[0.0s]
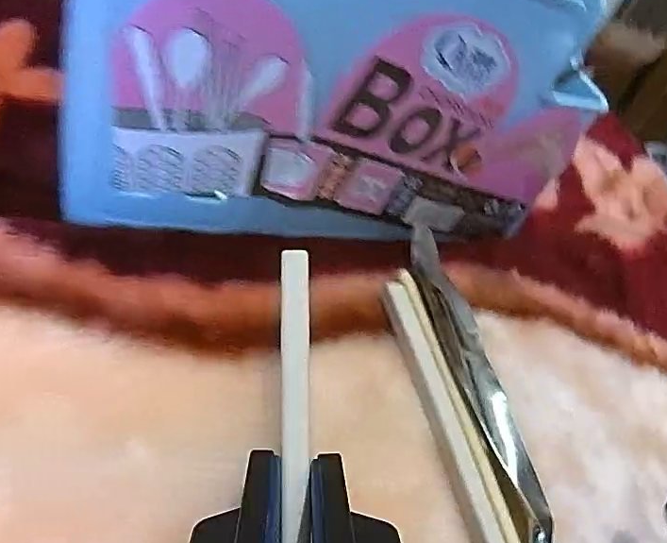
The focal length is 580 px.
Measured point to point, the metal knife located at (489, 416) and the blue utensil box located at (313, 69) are 11 cm apart.
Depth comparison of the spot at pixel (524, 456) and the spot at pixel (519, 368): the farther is the spot at pixel (519, 368).
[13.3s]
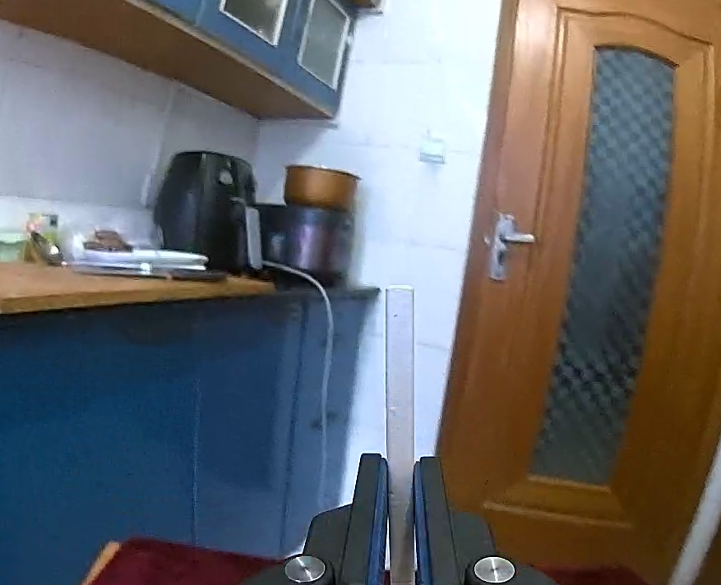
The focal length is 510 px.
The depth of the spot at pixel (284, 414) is 119 cm.
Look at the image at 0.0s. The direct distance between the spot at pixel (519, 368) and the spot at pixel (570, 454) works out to 3 cm.
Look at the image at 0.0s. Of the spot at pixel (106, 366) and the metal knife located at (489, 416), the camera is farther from the metal knife located at (489, 416).
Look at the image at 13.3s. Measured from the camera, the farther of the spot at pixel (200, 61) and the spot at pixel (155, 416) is the spot at pixel (200, 61).
